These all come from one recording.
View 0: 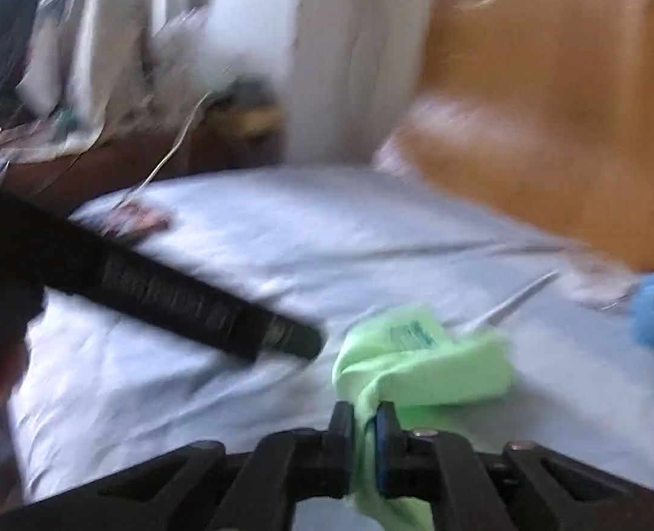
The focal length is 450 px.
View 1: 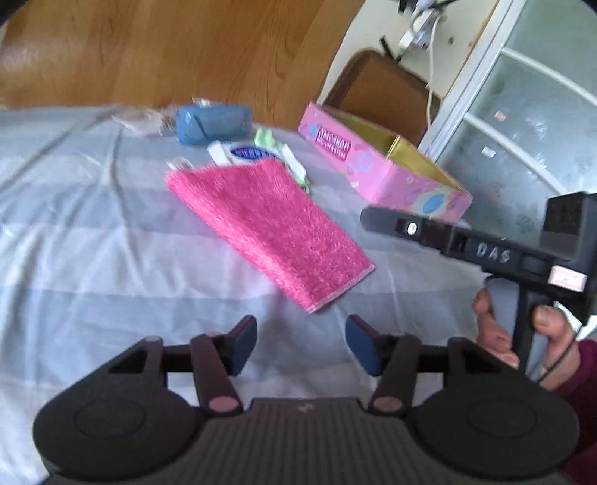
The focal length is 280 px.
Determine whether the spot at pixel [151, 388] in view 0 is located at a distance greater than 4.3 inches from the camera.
Yes.

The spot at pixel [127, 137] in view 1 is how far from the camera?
Along the camera's viewing axis, the spot at pixel [127, 137] in view 1 is 10.6 inches out.

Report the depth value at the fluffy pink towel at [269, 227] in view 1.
The distance from the camera to the fluffy pink towel at [269, 227] in view 1 comes out to 8.8 inches.

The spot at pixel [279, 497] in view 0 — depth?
The z-distance from the camera to the spot at pixel [279, 497] in view 0 is 2.6 inches.

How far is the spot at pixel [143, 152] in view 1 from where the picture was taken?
The camera sees the spot at pixel [143, 152] in view 1 at a depth of 10.2 inches.

